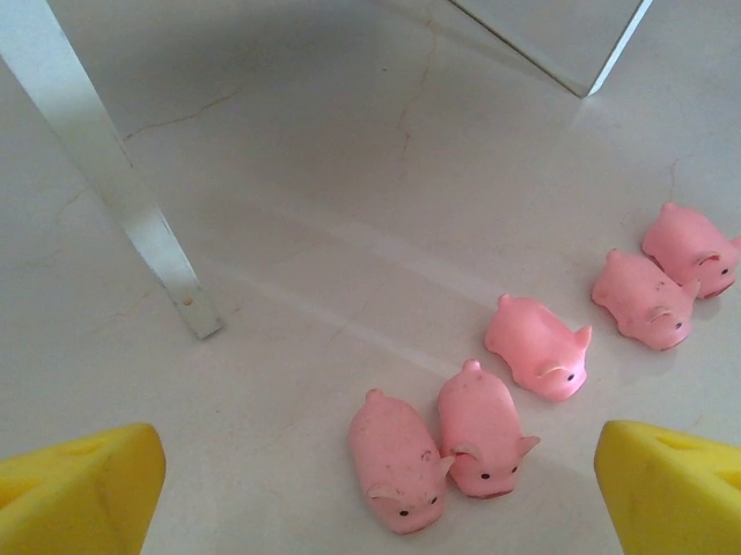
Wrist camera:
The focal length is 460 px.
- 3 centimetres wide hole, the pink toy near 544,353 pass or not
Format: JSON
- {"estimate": false}
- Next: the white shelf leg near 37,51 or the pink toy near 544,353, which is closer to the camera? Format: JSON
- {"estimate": "white shelf leg"}
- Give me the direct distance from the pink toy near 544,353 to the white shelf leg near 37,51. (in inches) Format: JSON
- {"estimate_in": 7.2}
